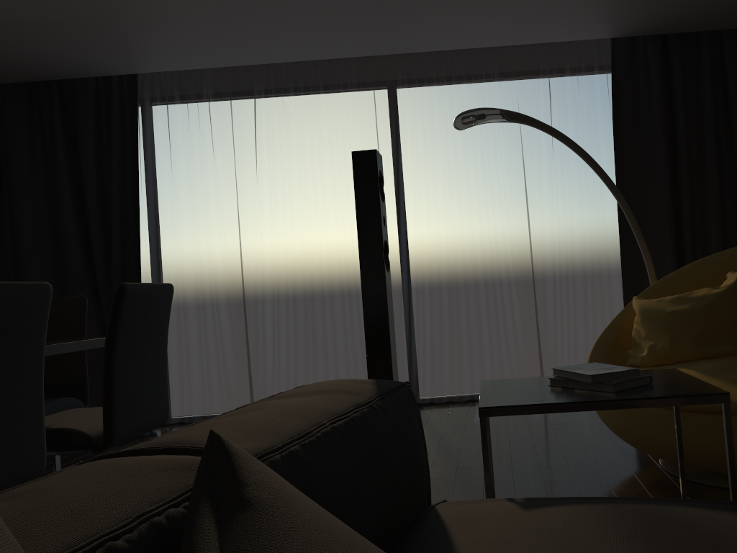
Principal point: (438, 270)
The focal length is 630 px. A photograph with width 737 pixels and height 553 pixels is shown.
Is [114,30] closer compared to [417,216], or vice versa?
[114,30]

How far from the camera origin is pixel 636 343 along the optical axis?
3172mm

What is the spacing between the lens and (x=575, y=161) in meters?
4.82

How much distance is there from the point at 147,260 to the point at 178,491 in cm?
447

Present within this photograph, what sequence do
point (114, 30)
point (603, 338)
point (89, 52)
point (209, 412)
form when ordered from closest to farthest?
1. point (603, 338)
2. point (114, 30)
3. point (89, 52)
4. point (209, 412)

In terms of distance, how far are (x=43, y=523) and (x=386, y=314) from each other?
4.01 ft

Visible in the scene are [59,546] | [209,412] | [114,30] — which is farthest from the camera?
[209,412]

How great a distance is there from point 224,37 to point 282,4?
58cm

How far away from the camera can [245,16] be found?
362 cm

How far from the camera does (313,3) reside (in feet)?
11.6

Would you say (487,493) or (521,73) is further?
(521,73)

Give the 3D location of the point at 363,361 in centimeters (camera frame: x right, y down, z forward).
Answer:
(-57, 69, 479)

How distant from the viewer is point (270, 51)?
13.6ft

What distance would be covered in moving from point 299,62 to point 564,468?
11.7ft

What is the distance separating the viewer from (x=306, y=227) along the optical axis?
480cm

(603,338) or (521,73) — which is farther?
(521,73)

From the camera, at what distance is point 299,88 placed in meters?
4.82

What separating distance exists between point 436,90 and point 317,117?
0.93 m

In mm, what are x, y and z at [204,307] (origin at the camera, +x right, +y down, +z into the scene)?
(-1757, 282, 4752)

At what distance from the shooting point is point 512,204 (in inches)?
189

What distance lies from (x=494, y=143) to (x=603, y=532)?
4.01 metres

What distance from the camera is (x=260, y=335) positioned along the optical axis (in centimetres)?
475

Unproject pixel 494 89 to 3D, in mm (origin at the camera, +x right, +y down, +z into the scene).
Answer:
(437, -1388, 4869)
